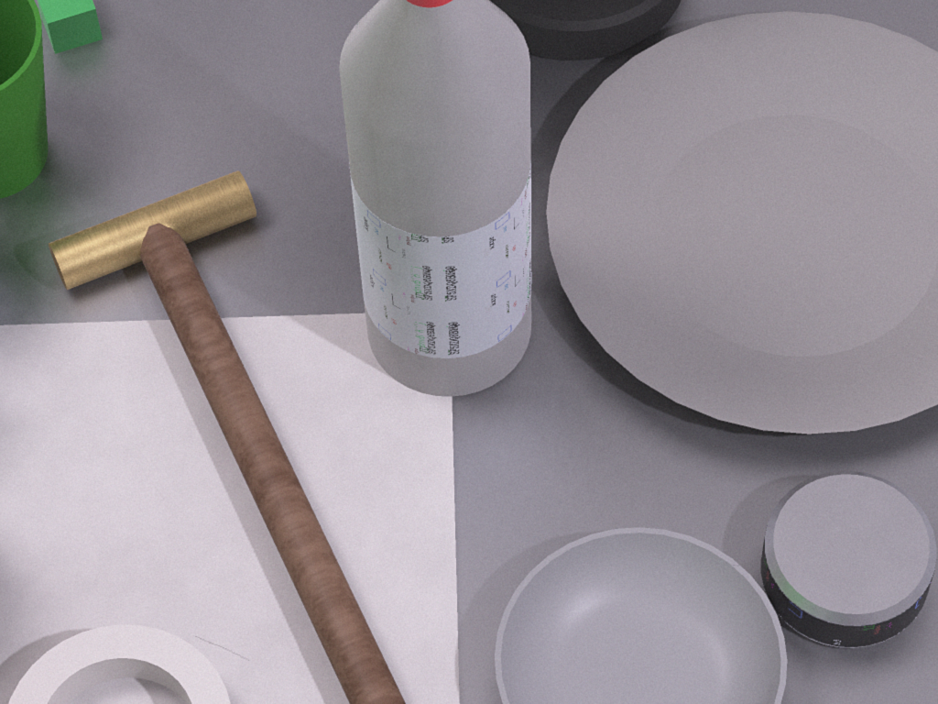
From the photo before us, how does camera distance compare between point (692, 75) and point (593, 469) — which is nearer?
point (593, 469)

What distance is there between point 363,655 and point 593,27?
1.295ft

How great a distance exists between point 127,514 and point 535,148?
310mm

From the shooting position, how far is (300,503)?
4.516ft

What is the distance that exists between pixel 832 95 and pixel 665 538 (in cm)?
30.2

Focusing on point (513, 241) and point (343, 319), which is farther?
point (343, 319)

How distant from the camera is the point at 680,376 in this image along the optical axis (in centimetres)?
141.6

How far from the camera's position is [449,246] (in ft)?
4.29

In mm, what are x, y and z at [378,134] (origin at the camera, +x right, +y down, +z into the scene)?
(-41, -99, 1240)

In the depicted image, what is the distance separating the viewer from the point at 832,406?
1406mm

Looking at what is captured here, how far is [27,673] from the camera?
133.2cm

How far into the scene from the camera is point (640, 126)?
150.3cm

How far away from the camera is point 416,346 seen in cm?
139.3

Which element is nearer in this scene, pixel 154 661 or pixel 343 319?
pixel 154 661

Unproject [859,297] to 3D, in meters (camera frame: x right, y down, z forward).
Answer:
(0.209, -0.029, 1.454)

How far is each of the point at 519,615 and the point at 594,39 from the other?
0.35 m

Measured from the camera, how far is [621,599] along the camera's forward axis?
1366 mm
